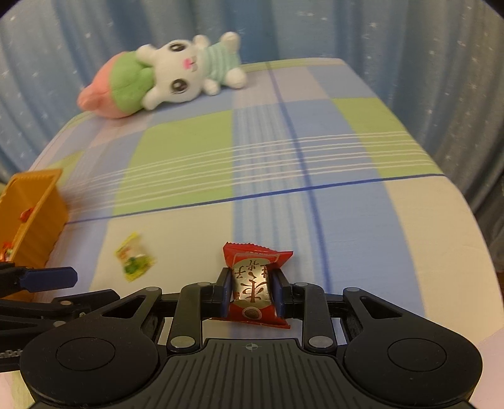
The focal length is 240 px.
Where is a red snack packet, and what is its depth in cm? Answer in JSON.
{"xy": [257, 285], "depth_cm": 12.4}
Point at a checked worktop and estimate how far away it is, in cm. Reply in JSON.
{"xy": [362, 220], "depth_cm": 18.6}
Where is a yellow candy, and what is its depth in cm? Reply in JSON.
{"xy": [135, 261], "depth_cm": 19.1}
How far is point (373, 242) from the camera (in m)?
0.173
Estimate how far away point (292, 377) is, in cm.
4.4
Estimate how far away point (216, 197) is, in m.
0.228
